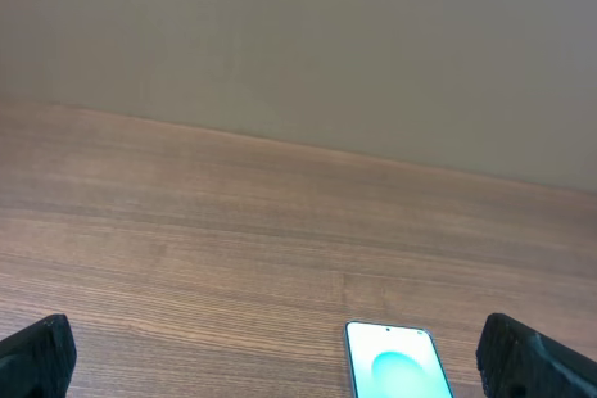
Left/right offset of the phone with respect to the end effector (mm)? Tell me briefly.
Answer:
Around 83mm right.
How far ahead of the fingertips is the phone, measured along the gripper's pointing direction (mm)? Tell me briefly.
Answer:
Still 120mm.
